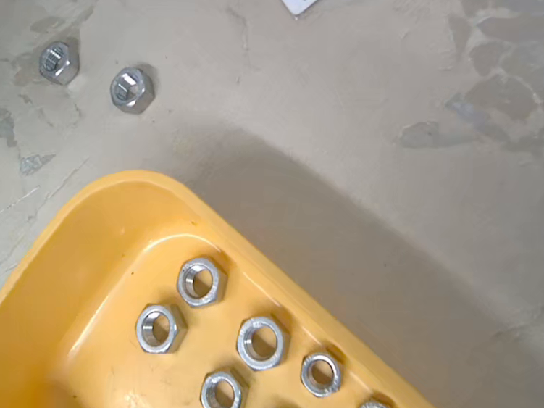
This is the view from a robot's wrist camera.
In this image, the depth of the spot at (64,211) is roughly 0.225m.
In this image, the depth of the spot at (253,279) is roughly 0.262m.
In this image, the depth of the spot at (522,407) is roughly 0.225m.
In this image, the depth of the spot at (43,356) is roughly 0.266m.
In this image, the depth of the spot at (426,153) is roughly 0.257m.
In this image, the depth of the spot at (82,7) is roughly 0.334m.
